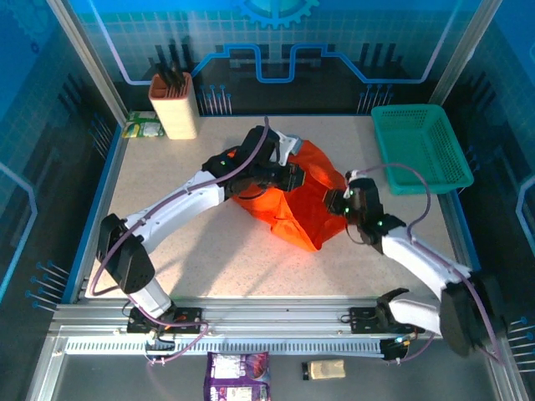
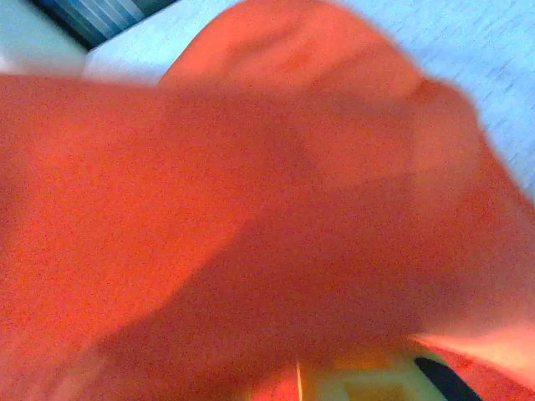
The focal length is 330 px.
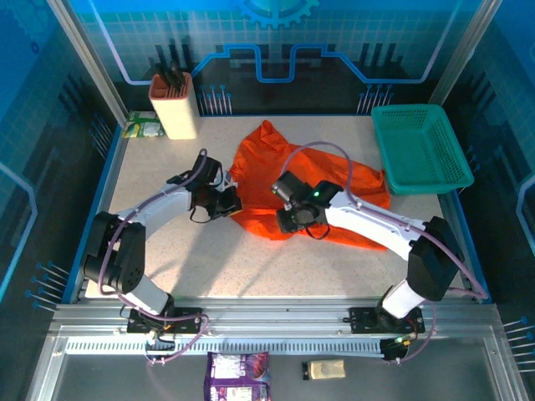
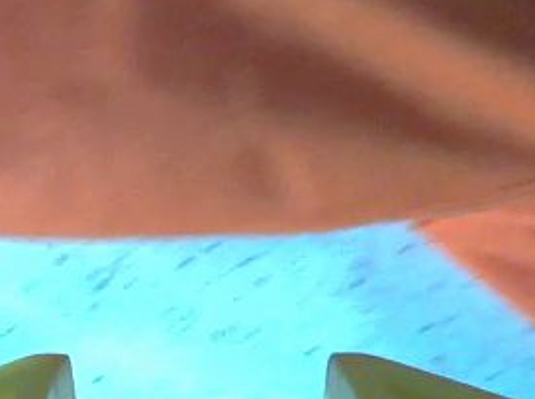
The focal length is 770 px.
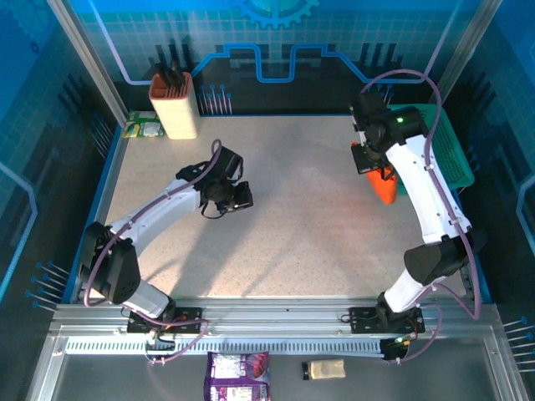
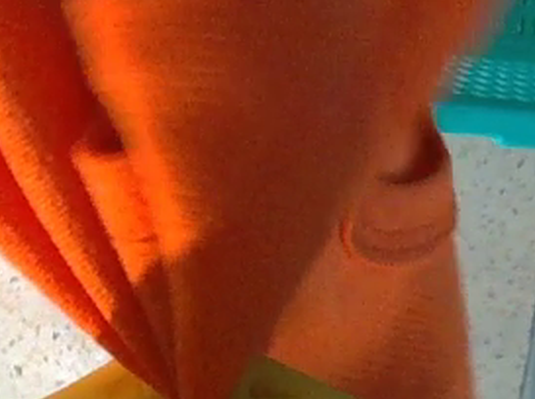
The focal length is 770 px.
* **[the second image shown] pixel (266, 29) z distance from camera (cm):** 27.3
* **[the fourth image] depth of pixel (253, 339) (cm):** 21.5
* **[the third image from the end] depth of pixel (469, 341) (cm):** 21.6
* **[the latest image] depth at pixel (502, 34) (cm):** 42.6
